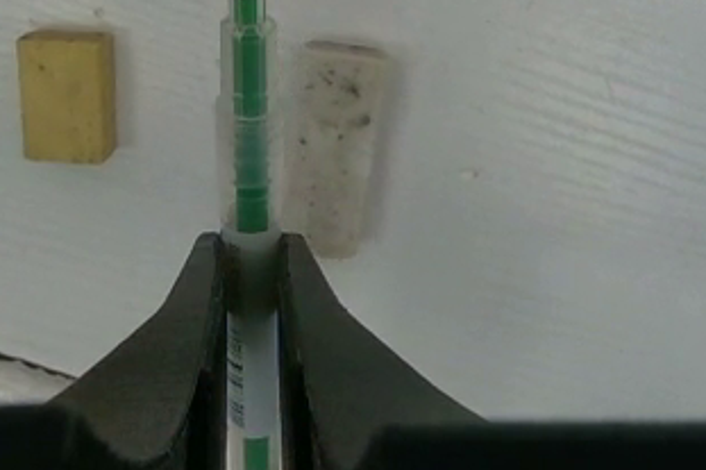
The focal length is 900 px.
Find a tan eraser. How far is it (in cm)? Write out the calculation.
Position in the image: (69, 96)
Edge pixels: (19, 95), (116, 95)
Size in the image = 116 − 19 = 97 px
Physical size ≈ 2.4 cm
Depth = focal length × physical size ÷ size in the image = 900 × 2.4 ÷ 97 = 22.3 cm
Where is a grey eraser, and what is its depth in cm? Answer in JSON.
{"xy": [334, 148], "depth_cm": 22.7}
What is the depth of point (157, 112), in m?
0.24
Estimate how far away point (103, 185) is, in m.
0.24
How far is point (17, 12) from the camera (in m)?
0.23
